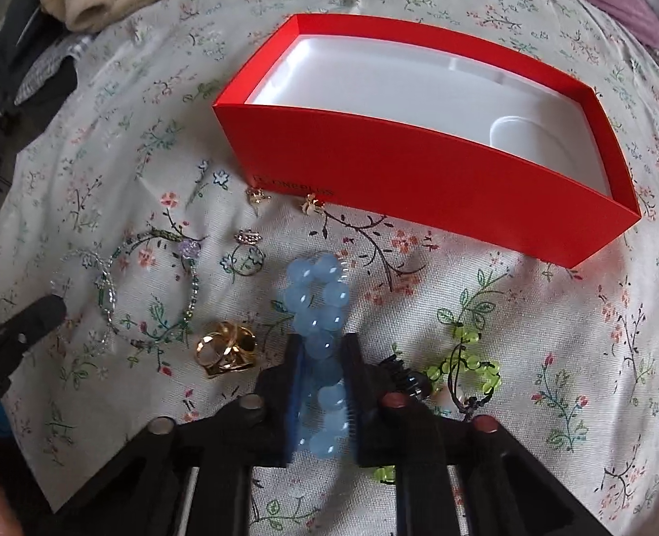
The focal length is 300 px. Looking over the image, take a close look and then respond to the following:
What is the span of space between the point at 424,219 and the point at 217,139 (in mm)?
127

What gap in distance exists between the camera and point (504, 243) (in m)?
0.127

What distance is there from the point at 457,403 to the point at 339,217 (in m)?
0.101

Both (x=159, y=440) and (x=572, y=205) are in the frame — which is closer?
(x=159, y=440)

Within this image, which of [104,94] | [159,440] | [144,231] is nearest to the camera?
[159,440]

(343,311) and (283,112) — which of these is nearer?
(283,112)

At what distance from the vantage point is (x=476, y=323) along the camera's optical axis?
0.399ft

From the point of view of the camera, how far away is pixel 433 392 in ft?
0.377

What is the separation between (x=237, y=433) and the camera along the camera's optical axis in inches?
2.45

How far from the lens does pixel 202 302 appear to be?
0.442ft

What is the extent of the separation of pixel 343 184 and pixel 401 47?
92mm

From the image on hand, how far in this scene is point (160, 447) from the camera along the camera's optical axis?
0.052 meters

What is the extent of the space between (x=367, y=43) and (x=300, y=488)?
0.222 m

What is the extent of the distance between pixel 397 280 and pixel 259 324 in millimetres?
65

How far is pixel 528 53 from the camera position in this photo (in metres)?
0.172

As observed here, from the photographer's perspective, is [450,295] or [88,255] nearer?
[450,295]

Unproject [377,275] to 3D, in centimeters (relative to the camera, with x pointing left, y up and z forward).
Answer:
(-2.1, -0.3, 13.2)

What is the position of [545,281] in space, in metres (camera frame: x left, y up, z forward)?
(-0.108, -0.007, 0.122)

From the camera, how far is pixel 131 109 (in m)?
0.194

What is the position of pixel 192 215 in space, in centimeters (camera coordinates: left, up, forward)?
(7.3, 2.8, 14.6)

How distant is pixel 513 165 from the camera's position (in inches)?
3.31

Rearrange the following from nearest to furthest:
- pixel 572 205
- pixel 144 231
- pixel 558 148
pixel 572 205, pixel 558 148, pixel 144 231

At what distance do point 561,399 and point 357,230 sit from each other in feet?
0.436
